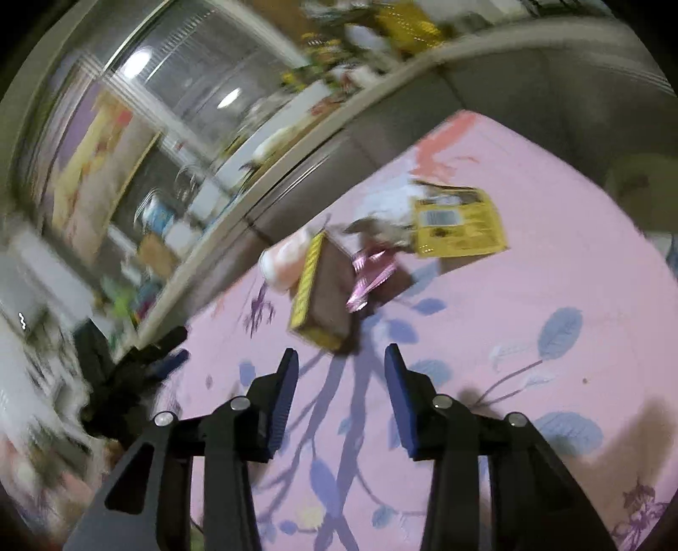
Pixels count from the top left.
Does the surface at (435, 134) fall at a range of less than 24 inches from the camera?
yes
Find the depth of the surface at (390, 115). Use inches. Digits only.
23.7
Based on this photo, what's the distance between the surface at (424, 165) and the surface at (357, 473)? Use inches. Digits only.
14.9
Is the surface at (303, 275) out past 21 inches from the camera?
no
